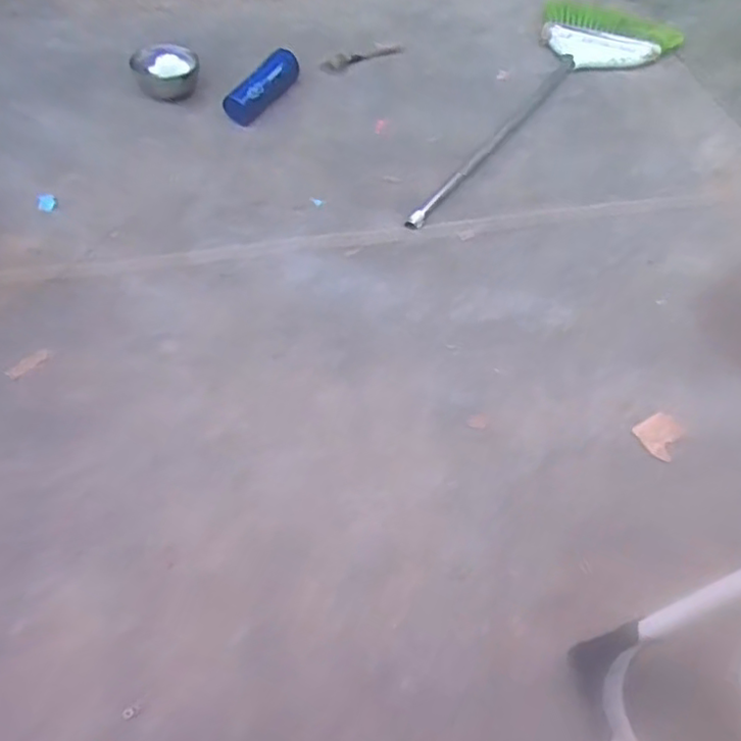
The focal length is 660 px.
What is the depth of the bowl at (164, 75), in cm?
123.5
